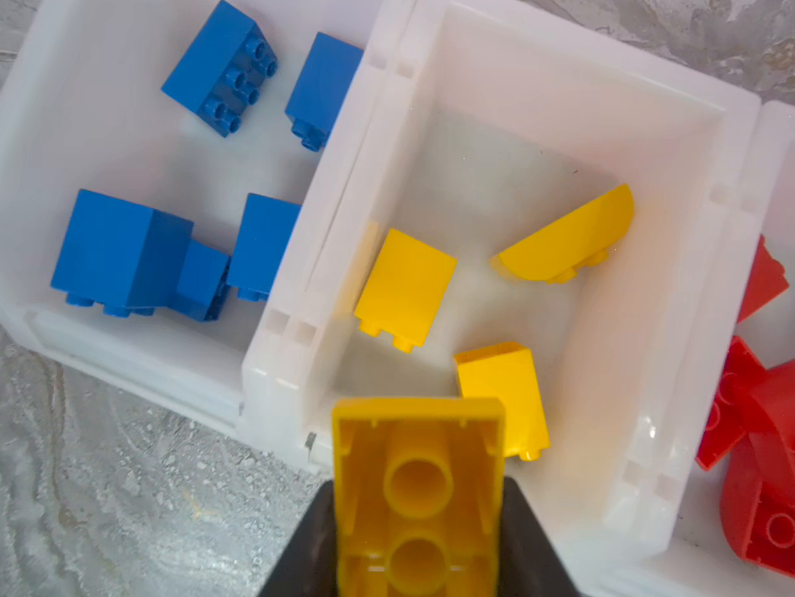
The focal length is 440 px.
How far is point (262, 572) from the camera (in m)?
0.208
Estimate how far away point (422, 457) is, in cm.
7.8
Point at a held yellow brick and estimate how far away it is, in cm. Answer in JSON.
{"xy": [418, 521], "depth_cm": 8.2}
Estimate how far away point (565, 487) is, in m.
0.163
